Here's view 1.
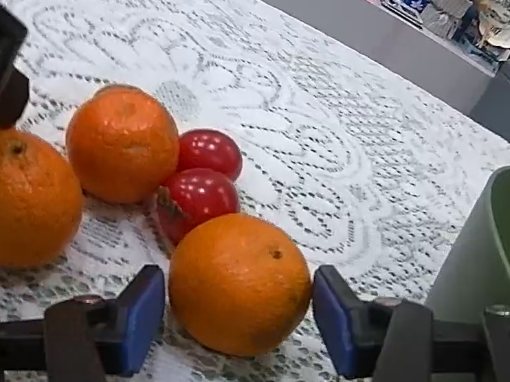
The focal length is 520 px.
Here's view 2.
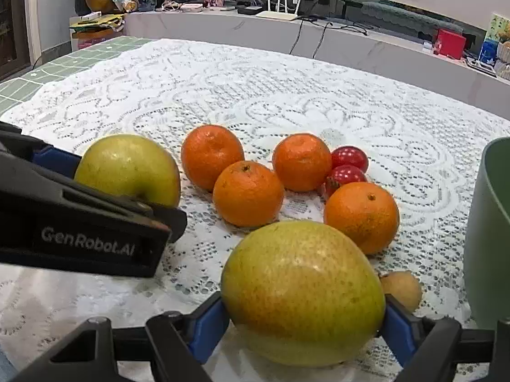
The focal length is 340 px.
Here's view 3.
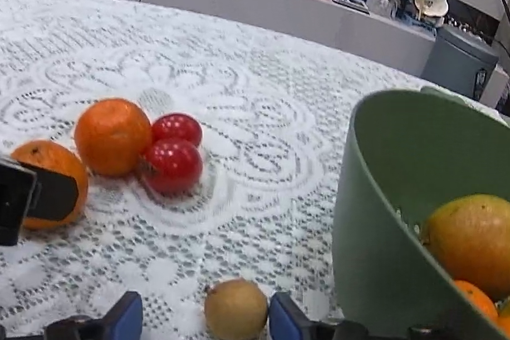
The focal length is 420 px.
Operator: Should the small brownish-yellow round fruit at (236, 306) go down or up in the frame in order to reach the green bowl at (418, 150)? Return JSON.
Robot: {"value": "up"}
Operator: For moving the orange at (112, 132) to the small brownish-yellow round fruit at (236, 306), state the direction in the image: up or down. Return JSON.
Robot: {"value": "down"}
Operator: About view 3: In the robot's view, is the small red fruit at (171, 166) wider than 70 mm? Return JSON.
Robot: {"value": false}
